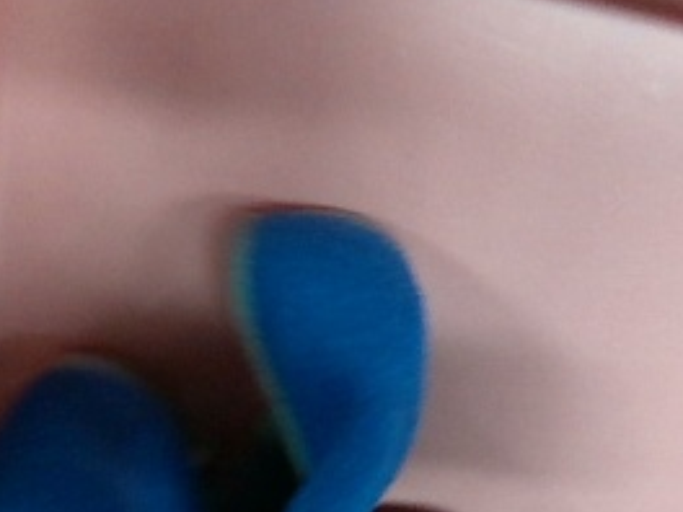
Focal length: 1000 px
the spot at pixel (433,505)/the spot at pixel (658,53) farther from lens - The spot at pixel (433,505).
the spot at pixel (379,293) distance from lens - 0.219 meters.
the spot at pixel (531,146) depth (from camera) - 0.236 meters.
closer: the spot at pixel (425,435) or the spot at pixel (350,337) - The spot at pixel (350,337).
